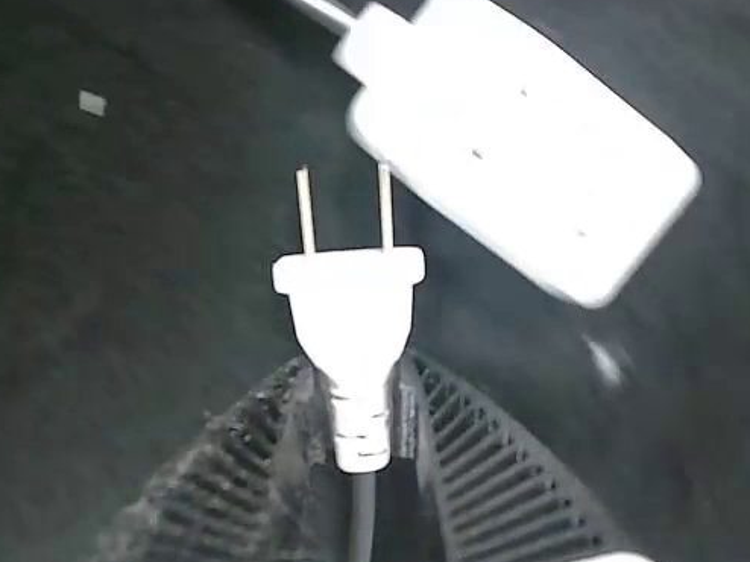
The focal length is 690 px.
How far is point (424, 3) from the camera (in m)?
0.12
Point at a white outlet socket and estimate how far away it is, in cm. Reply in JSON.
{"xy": [524, 142], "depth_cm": 10.5}
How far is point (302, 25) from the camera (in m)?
0.12
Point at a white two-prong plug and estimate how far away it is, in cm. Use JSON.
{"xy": [349, 301], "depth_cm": 11.3}
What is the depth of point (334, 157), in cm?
12.1
